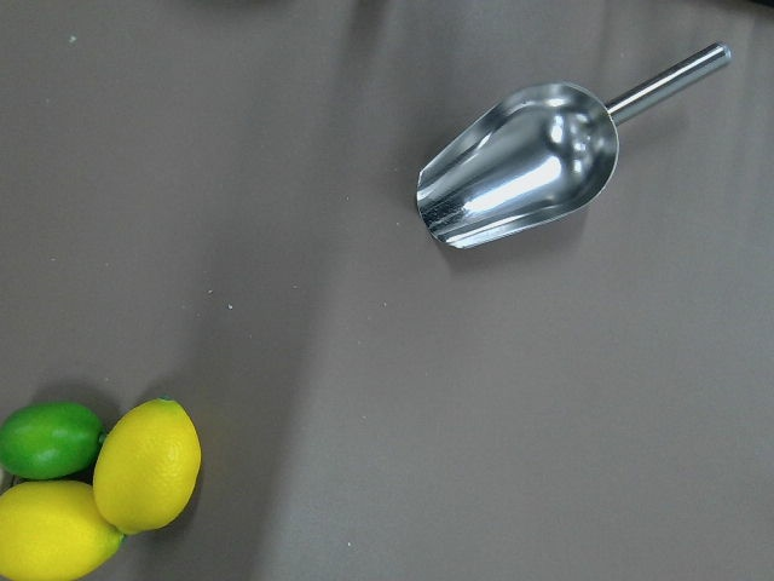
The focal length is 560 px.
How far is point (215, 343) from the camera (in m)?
0.43
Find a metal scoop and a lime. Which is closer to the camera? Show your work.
Metal scoop: pixel (521, 168), depth ≈ 41.5 cm
Lime: pixel (48, 438), depth ≈ 37.7 cm
Depths: 37.7 < 41.5
Closer to the camera: lime
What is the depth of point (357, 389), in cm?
42.6
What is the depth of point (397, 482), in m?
0.42
